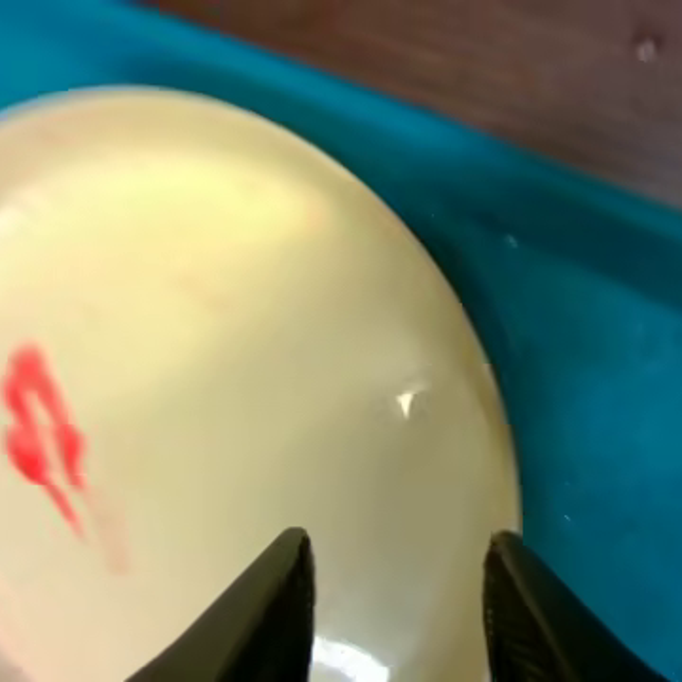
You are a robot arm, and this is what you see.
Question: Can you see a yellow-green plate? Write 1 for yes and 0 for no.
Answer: 1

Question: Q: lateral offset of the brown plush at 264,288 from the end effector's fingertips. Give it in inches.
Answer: can't see any brown plush

